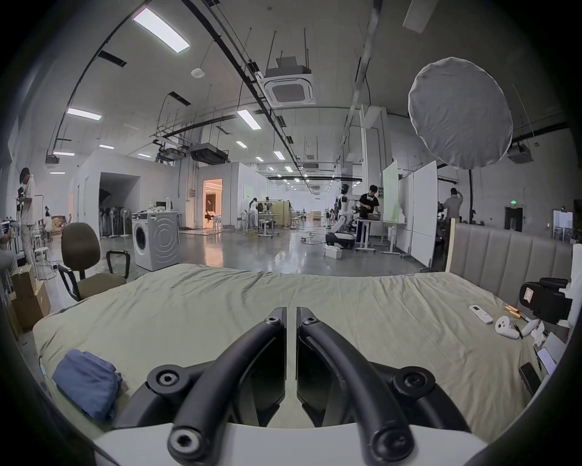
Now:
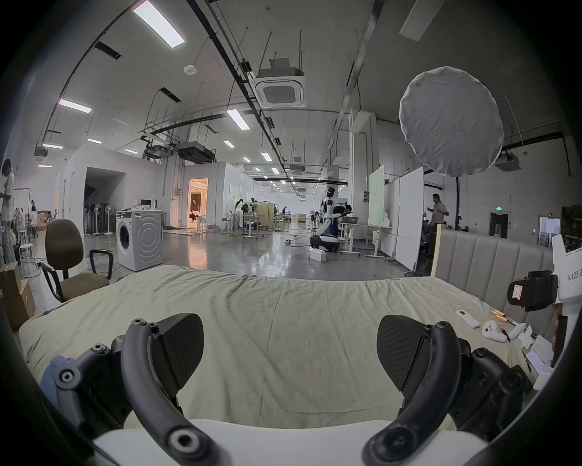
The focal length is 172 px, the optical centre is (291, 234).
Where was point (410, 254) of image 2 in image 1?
[426, 250]
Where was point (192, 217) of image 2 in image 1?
[207, 217]
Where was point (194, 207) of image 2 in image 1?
[209, 208]
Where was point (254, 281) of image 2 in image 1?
[269, 277]
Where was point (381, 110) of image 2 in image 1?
[391, 104]
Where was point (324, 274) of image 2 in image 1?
[340, 271]
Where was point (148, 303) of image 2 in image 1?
[165, 300]
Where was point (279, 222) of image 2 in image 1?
[294, 220]
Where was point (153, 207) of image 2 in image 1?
[168, 209]
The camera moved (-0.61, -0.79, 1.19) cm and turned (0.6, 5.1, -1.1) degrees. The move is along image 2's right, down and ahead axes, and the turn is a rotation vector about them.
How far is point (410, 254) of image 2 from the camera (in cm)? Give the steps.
In image 1: (426, 250)
Lens distortion: too large to triangulate
Estimated depth ~ 249.8 cm
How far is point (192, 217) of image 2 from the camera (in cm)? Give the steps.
In image 1: (207, 217)
Lens distortion: too large to triangulate
Estimated depth ~ 668.5 cm
